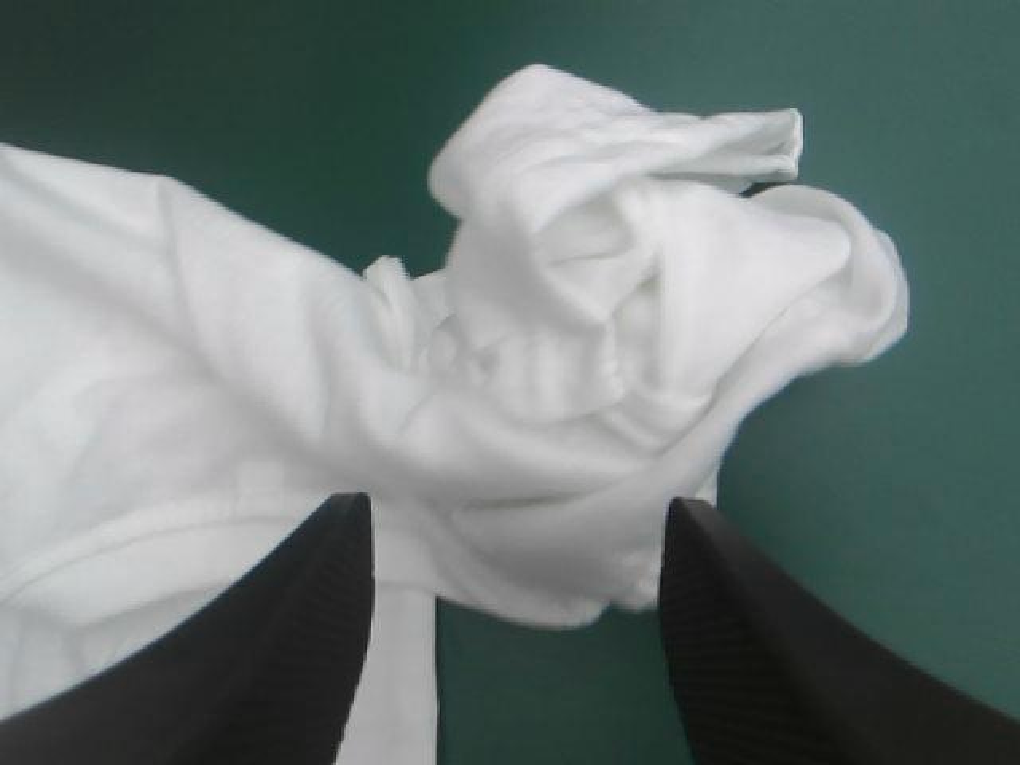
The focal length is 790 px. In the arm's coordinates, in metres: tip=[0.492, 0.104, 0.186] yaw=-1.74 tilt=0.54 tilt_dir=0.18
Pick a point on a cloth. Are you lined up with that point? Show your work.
Cloth: pixel (207, 378)
Where the gripper would land: (572, 518)
Offset right in the picture ≈ -0.115 m
Offset up in the picture ≈ 0.038 m
Picture right, in the arm's axes = (cos(yaw), sin(yaw)) = (cos(-1.74), sin(-1.74)) = (-0.168, -0.986)
Picture up, in the arm's axes = (-sin(yaw), cos(yaw)) = (0.986, -0.168)
Move = offset right · picture right + offset up · picture up = -0.115 · (-0.168, -0.986) + 0.038 · (0.986, -0.168) = (0.057, 0.107) m
New position = tip + move = (0.492, 0.104) + (0.057, 0.107) = (0.549, 0.211) m
Length of the move = √(0.057² + 0.107²) = 0.121 m
Lined up (within 0.02 m)? 0.121 ≥ 0.02, so no
